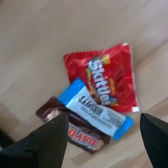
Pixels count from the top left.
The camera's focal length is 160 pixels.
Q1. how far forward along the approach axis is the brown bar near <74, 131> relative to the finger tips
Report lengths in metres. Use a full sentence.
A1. Only counting the approach direction, the brown bar near <74, 131> is forward of the fingertip plane by 0.066 metres.

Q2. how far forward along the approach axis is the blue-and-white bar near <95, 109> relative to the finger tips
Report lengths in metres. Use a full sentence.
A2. Only counting the approach direction, the blue-and-white bar near <95, 109> is forward of the fingertip plane by 0.066 metres.

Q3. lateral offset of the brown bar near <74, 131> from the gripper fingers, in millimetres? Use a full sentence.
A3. Relative to the jaws, the side-to-side position of the brown bar near <74, 131> is 29 millimetres left.

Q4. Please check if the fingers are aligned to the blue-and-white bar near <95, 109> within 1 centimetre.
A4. no

